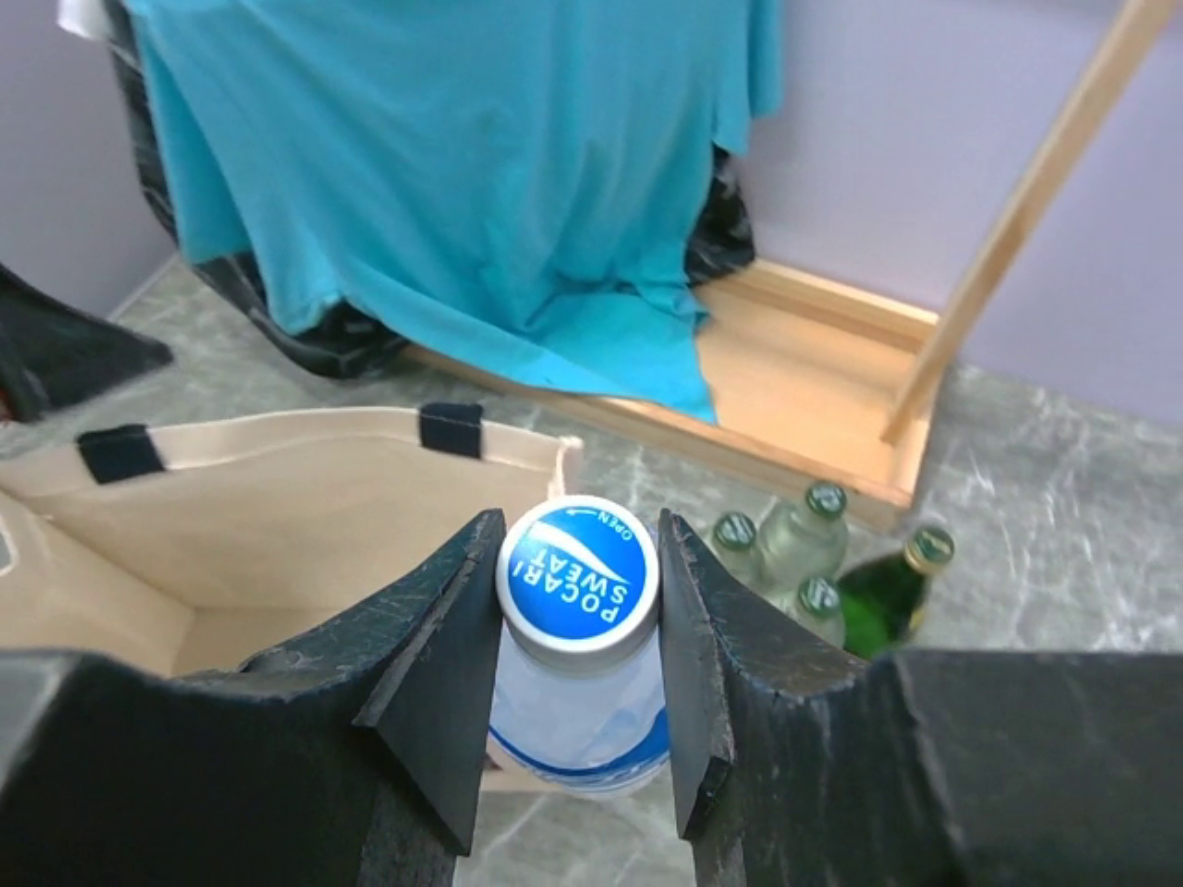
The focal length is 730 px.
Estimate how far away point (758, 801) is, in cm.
5.9
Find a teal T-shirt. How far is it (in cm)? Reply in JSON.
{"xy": [463, 185], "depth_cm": 58.0}
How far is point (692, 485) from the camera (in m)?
0.681
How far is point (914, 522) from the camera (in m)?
0.661
